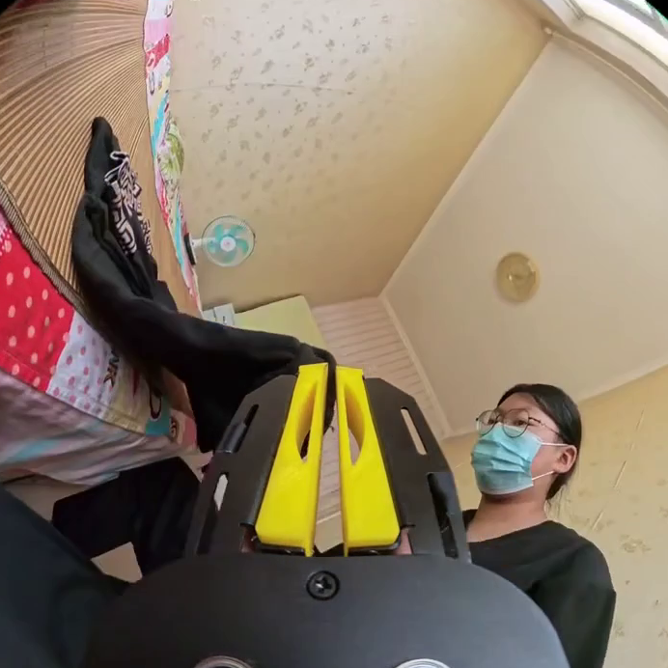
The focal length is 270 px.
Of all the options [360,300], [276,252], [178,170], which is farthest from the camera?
[360,300]

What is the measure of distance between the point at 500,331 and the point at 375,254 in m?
1.865

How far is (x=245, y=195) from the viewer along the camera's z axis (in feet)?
6.918

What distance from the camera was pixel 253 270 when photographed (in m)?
2.950

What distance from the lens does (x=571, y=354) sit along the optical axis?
2020mm

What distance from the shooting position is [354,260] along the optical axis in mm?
3515

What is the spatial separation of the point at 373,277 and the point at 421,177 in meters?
1.700

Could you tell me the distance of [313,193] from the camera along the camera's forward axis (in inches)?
93.34

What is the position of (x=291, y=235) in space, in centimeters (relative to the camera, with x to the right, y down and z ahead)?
(-44.4, -103.6, 273.9)

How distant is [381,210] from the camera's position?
289.5cm

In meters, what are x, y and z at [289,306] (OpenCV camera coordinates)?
(-0.600, -0.374, 3.603)

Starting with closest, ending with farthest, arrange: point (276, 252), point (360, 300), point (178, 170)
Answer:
point (178, 170)
point (276, 252)
point (360, 300)

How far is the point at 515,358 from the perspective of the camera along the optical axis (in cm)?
260.5

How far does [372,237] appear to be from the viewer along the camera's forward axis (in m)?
3.266

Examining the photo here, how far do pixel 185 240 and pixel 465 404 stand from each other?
367.2cm

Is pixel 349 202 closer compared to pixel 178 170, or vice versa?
pixel 178 170

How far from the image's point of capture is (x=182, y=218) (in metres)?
1.885

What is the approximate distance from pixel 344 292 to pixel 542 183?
2.938m

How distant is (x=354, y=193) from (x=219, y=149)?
4.461ft

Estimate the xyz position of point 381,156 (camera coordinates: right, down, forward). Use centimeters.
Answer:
(42.7, -165.7, 224.1)

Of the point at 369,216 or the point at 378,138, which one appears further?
the point at 369,216

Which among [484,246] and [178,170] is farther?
[484,246]

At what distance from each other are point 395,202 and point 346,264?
1026 millimetres
